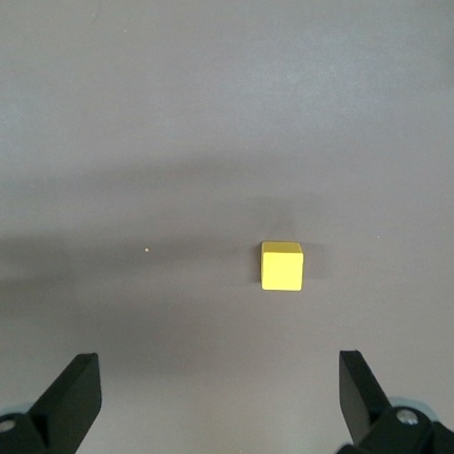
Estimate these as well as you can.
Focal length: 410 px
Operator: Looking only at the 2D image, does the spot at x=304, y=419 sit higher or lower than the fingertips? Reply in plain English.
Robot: In the 2D image, the spot at x=304, y=419 appears lower than the fingertips.
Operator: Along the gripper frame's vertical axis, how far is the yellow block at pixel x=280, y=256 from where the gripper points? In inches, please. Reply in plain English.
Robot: Move the gripper 1.4 inches down.
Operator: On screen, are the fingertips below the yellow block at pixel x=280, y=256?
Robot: Yes.
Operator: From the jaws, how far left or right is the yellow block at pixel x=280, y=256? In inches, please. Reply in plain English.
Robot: 2.2 inches right.
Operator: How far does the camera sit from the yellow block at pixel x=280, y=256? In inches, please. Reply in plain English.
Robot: It's roughly 20.0 inches from the lens.
